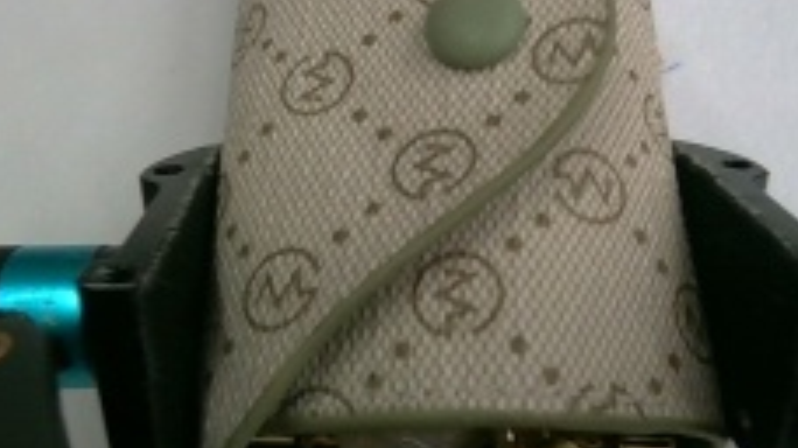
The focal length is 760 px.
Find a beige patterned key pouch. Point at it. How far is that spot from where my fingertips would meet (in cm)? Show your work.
Where the fingertips would meet: pixel (443, 299), depth ≈ 11.2 cm
Beige patterned key pouch: pixel (453, 285), depth ≈ 7.6 cm
Ahead = object depth - fingertip depth = 7.6 - 11.2 = -3.6 cm
Right of the fingertips ≈ -0.2 cm
Down from the fingertips ≈ -0.4 cm
Straight-line distance = sqrt(ahead^2 + right^2 + down^2) = sqrt((-3.6)^2 + (-0.2)^2 + (-0.4)^2) = 3.6 cm
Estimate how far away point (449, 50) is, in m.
0.086
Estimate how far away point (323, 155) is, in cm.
8.5
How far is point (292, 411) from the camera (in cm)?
7.5
